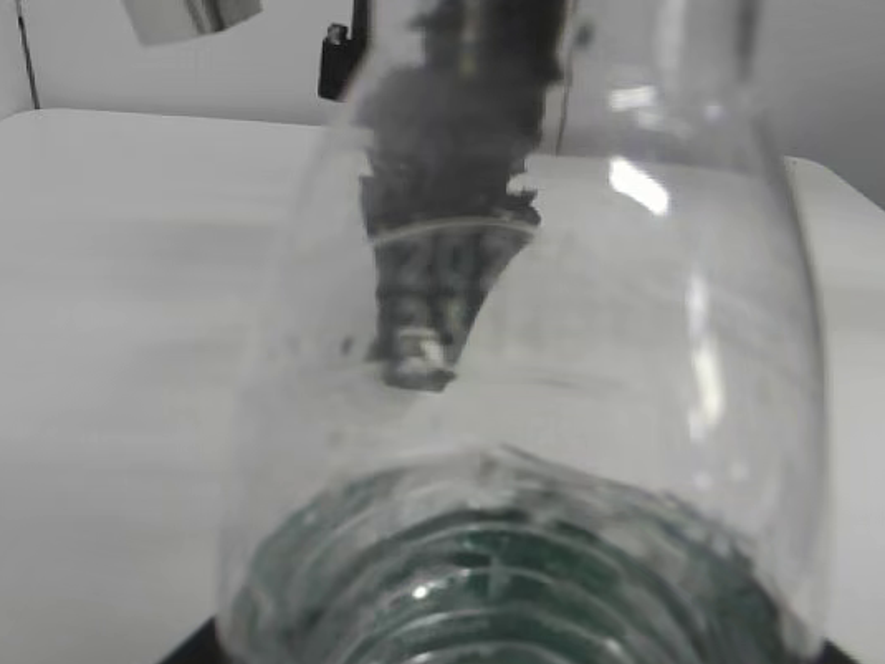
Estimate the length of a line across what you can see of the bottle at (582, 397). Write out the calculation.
True span ≈ 22.4 cm
Endpoints: (242, 397), (822, 397)
Apparent span = 822 − 242 = 580 px
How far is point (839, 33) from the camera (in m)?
0.592
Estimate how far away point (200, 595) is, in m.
0.215
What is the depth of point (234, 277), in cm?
38.2
